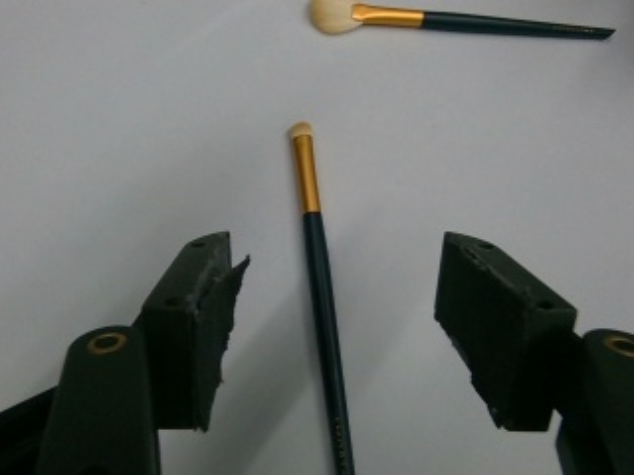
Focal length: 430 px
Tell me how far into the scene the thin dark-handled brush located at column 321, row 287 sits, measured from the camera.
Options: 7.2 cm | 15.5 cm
15.5 cm

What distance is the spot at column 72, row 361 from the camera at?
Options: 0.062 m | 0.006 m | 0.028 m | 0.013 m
0.062 m

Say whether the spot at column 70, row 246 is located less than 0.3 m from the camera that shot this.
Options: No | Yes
Yes

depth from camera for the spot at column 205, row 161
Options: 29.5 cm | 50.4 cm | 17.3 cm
17.3 cm

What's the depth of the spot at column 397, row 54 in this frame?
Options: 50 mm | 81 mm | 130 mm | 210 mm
210 mm

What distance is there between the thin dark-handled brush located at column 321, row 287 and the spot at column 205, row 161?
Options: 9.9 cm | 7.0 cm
7.0 cm

